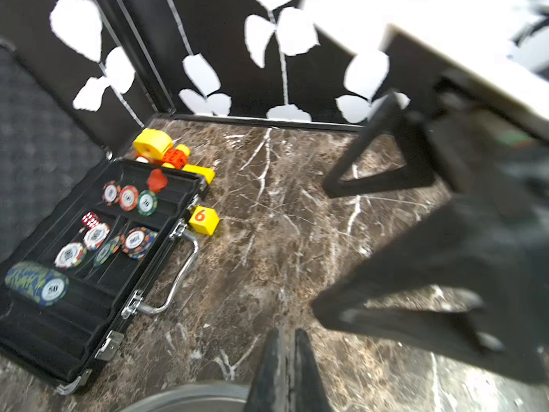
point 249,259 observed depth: 38.0 cm
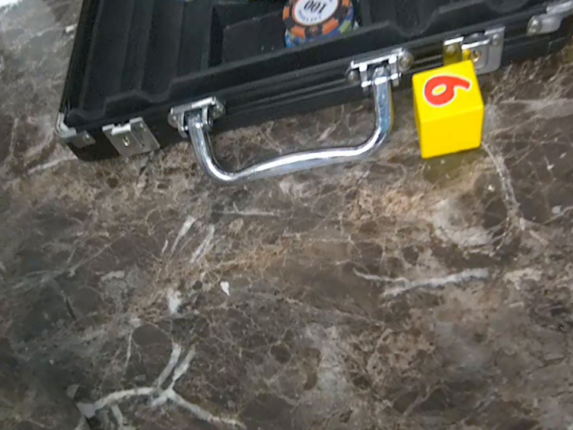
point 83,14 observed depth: 35.8 cm
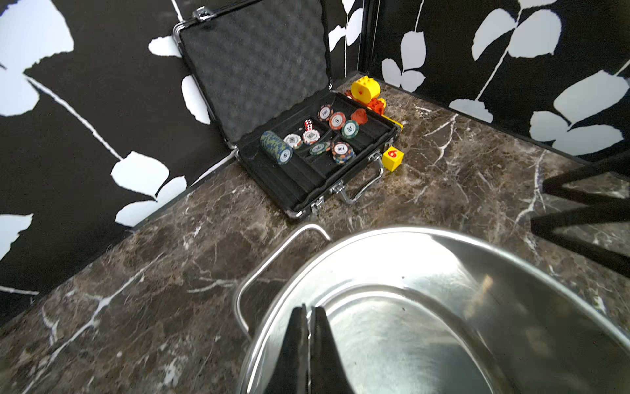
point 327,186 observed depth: 38.4 cm
